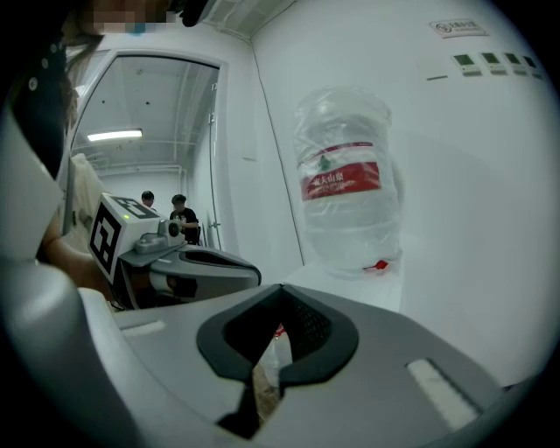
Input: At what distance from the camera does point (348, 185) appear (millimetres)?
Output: 236 millimetres
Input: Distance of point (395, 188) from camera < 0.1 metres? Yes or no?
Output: no
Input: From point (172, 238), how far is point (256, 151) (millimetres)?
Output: 882 millimetres
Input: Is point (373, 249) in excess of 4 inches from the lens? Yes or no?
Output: yes
